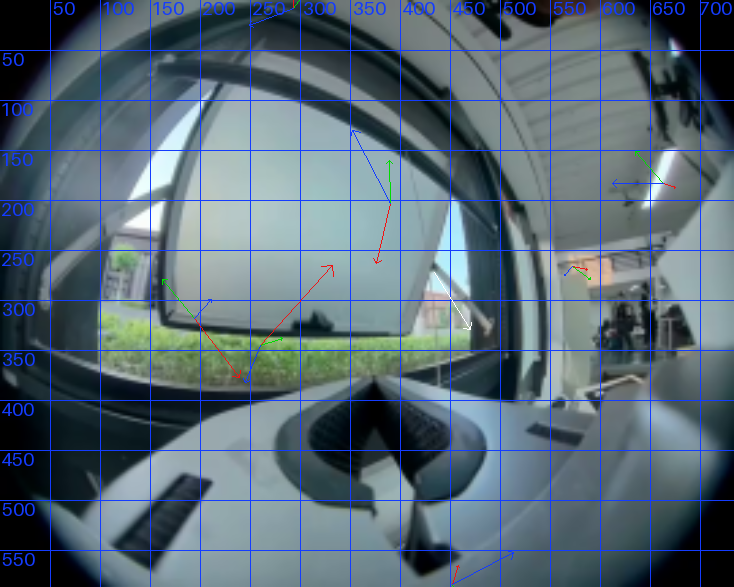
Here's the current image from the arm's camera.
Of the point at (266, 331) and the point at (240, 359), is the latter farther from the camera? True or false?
True.

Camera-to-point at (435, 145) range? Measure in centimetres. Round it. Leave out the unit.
53

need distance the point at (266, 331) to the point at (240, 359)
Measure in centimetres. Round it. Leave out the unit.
67

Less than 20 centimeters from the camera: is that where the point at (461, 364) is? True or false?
False.

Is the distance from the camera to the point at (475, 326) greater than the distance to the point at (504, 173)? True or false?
False.

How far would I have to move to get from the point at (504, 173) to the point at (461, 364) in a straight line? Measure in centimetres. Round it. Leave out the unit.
200

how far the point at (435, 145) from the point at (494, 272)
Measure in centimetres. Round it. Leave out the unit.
53

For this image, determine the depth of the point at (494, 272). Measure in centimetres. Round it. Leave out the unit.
45

